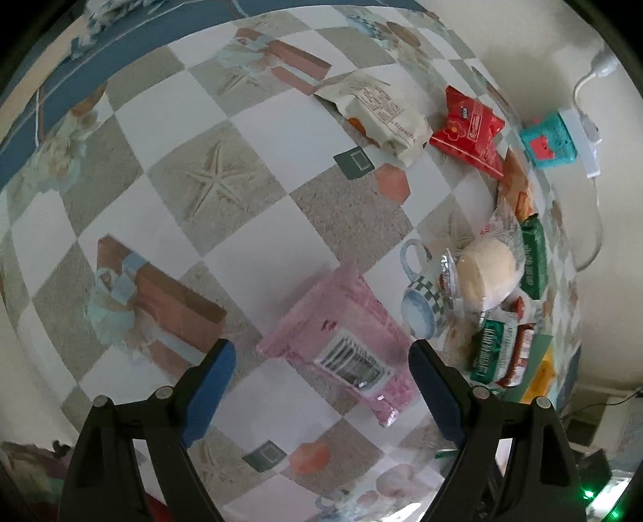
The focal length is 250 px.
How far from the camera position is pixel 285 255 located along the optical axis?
0.451ft

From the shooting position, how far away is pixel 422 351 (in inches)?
3.84

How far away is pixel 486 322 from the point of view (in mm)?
165

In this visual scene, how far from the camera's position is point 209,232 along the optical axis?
0.124 m

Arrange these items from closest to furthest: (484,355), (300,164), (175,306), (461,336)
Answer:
(175,306), (300,164), (484,355), (461,336)

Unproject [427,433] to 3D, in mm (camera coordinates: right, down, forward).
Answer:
(97, 142, 174)

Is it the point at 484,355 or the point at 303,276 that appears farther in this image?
the point at 484,355

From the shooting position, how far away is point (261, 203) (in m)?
0.133

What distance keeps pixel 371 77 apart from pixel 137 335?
0.254 m

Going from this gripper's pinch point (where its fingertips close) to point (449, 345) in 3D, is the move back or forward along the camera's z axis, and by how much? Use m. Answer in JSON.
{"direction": "forward", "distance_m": 0.047}

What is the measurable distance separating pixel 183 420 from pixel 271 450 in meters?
0.101

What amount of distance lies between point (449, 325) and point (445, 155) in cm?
14.7

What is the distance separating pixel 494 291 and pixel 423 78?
0.729ft

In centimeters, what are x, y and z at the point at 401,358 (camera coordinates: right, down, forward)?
(4.0, 4.1, 11.4)

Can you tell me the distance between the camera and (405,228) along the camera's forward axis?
0.163 meters

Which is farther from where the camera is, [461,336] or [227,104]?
[461,336]

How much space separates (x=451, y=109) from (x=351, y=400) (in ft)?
0.816

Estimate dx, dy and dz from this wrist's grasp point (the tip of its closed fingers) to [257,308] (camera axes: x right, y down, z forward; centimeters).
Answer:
(-3.4, -1.7, 0.2)

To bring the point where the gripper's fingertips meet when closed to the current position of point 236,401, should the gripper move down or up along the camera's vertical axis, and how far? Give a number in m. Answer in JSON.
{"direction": "down", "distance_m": 0.039}

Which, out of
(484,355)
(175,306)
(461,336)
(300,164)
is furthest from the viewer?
(461,336)

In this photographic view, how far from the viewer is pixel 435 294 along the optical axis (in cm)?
17.1

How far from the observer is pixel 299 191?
14.0 cm

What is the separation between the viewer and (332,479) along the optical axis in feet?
0.470

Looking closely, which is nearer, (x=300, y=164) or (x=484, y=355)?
(x=300, y=164)

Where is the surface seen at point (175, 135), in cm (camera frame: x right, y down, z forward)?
(-9.0, -8.7, 11.4)

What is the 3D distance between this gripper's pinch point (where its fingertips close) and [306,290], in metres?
0.029

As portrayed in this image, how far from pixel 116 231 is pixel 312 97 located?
6.13 inches
